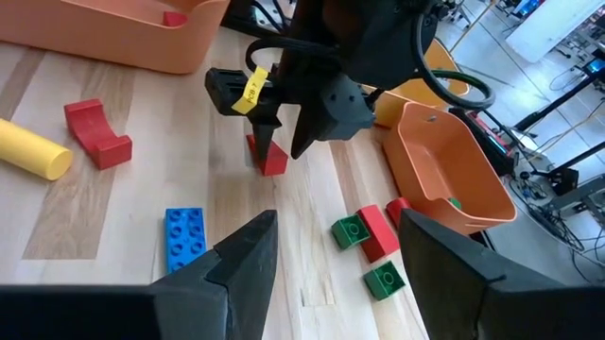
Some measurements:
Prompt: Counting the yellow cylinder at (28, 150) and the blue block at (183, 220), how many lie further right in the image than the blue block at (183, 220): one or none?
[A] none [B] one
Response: A

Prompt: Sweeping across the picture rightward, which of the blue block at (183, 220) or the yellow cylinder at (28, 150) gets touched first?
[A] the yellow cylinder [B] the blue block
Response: A

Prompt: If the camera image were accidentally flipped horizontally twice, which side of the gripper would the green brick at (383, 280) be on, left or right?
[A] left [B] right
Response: B

